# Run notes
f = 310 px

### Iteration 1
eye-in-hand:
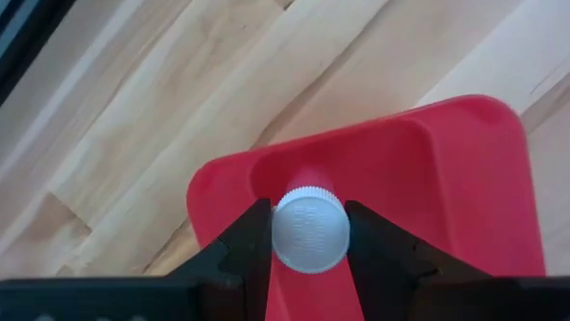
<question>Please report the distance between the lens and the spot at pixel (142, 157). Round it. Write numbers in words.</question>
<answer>nineteen centimetres</answer>
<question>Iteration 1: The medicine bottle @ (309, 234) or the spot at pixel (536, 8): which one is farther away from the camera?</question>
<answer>the spot at pixel (536, 8)</answer>
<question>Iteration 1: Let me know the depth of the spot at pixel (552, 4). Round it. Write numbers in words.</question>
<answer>sixteen centimetres</answer>

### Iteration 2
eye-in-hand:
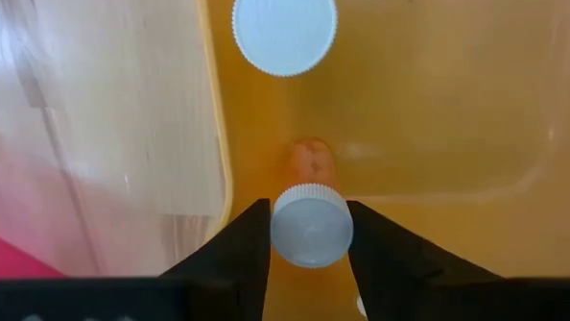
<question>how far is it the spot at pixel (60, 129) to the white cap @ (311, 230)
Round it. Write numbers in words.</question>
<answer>sixteen centimetres</answer>
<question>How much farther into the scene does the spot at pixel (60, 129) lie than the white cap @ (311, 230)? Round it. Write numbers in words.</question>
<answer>eight centimetres</answer>
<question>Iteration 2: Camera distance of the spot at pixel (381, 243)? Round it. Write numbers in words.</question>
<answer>eight centimetres</answer>
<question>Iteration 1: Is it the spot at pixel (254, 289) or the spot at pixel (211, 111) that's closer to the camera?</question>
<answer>the spot at pixel (254, 289)</answer>
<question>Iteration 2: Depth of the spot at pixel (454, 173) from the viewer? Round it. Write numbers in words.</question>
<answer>fourteen centimetres</answer>
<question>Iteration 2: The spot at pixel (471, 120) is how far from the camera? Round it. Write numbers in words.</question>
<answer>thirteen centimetres</answer>
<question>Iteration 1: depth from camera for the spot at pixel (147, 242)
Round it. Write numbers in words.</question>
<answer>twenty centimetres</answer>
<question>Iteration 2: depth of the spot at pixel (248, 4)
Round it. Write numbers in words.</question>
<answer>eight centimetres</answer>
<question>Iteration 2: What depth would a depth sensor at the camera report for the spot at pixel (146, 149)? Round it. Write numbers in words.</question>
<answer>seventeen centimetres</answer>
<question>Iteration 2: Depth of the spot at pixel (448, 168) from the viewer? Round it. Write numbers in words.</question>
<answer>fourteen centimetres</answer>
